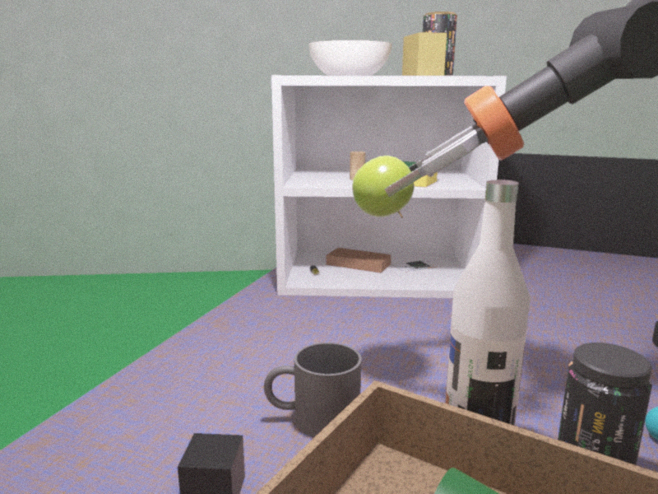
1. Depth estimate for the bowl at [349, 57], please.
Roughly 957 mm from the viewpoint.
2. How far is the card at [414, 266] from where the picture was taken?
1154 mm, roughly.
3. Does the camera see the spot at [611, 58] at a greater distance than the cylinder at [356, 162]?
No.
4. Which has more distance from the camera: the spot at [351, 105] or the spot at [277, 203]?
It would be the spot at [351, 105].
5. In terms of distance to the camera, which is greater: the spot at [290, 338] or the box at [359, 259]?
The box at [359, 259] lies farther out.
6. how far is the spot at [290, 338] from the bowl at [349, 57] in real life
513 mm or so.
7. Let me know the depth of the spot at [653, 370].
The camera is 760 mm from the spot at [653, 370].
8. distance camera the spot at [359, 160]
I'd estimate 1039 mm.
